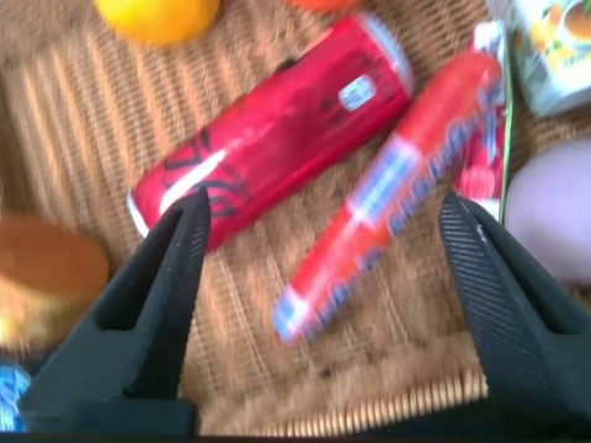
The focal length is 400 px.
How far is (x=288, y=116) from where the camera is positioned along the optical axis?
0.614ft

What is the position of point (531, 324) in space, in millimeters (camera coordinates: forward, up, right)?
(81, -21, 48)

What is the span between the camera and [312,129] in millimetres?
188

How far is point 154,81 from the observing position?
0.910 feet

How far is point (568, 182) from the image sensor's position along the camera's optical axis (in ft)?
0.557

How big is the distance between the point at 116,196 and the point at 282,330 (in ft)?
0.512

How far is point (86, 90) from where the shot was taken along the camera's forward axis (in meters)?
0.291

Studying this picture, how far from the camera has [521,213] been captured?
17.9cm

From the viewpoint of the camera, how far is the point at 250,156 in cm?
19.2

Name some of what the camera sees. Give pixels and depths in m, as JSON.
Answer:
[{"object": "sausage", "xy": [389, 203], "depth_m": 0.187}]

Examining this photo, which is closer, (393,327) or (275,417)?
(275,417)

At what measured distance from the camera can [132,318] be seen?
8.8cm

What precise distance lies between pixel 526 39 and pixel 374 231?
114mm

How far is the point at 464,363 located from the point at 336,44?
0.504 feet

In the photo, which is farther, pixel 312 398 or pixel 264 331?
pixel 264 331

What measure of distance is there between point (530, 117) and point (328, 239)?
12.9 cm

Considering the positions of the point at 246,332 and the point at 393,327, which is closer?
the point at 393,327

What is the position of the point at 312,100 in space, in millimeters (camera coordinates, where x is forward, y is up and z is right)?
(185, 56, 8)
